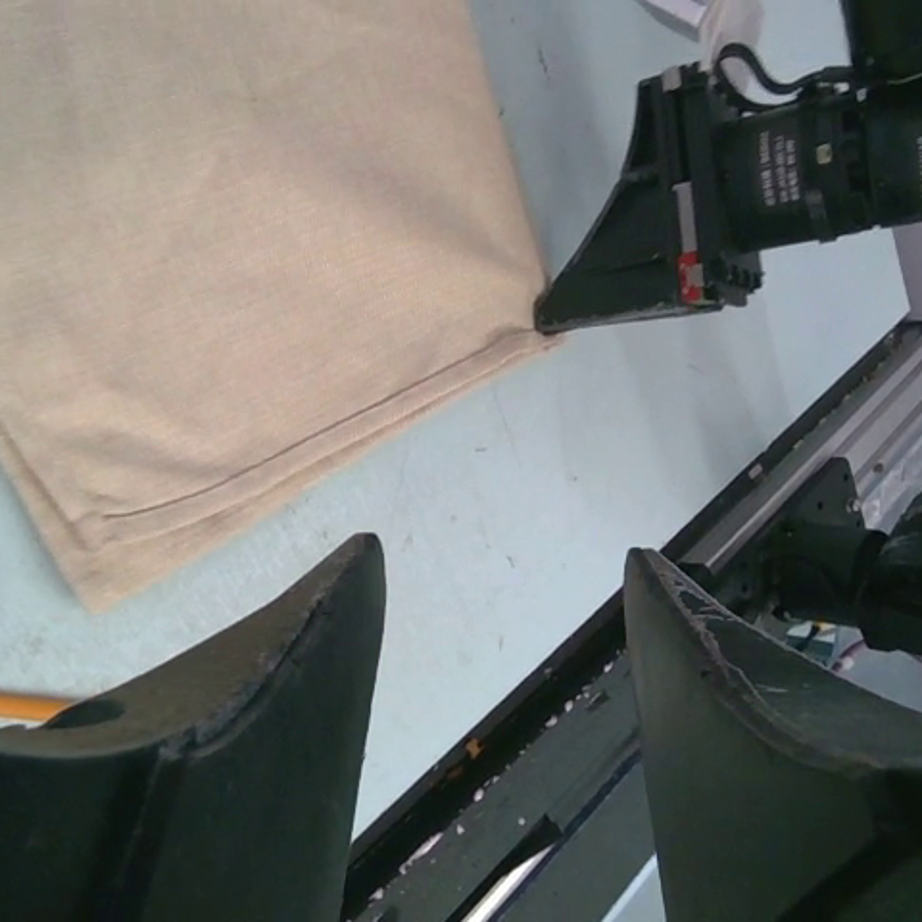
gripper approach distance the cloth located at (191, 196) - 19.0 cm
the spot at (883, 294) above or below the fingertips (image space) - above
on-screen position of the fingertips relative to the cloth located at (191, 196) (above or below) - below
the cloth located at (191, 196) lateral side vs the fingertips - left
